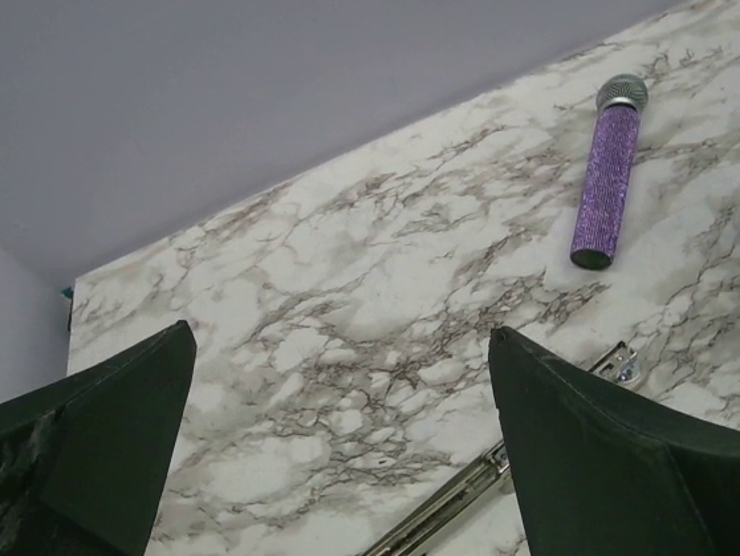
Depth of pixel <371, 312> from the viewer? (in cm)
51.5
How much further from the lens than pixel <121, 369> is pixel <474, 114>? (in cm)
54.5
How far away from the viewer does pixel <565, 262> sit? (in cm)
48.8
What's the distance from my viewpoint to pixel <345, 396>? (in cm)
46.9
